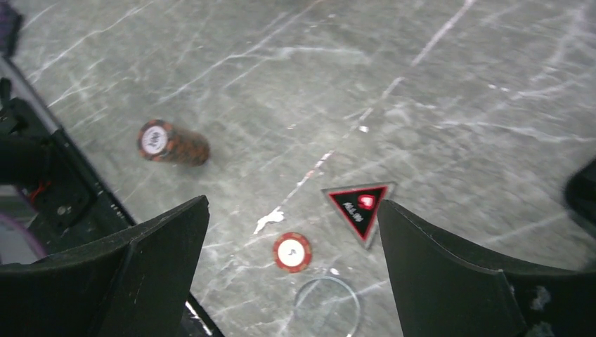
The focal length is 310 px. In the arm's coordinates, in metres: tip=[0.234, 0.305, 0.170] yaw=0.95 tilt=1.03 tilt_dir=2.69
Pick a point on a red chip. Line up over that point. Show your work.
Red chip: pixel (292, 252)
Going straight down, the gripper lands at: (340, 207)
Gap right in the image ≈ -0.049 m
Gap up in the image ≈ -0.045 m
Image right, in the arm's axes = (cos(yaw), sin(yaw)) = (cos(0.95), sin(0.95)) = (0.582, 0.813)
Image up, in the arm's axes = (-sin(yaw), cos(yaw)) = (-0.813, 0.582)
Move = gap right × image right + gap up × image up = -0.049 × (0.582, 0.813) + (-0.045) × (-0.813, 0.582) = (0.008, -0.066) m
Target = tip + move = (0.234, 0.305) + (0.008, -0.066) = (0.242, 0.239) m
Length of the move = √(0.008² + (-0.066)²) = 0.066 m
Lined up already (within 0.02 m)? 0.066 ≥ 0.02, so no
